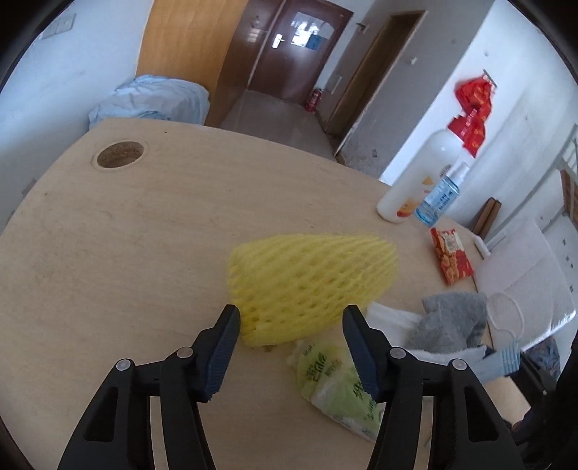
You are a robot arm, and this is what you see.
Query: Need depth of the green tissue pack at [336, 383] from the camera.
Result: approximately 102 millimetres
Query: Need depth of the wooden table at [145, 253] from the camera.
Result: approximately 131 millimetres
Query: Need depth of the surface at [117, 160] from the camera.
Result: approximately 168 millimetres
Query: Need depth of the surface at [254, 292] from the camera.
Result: approximately 102 millimetres
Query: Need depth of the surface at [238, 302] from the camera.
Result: approximately 108 millimetres
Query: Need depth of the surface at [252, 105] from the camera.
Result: approximately 2451 millimetres
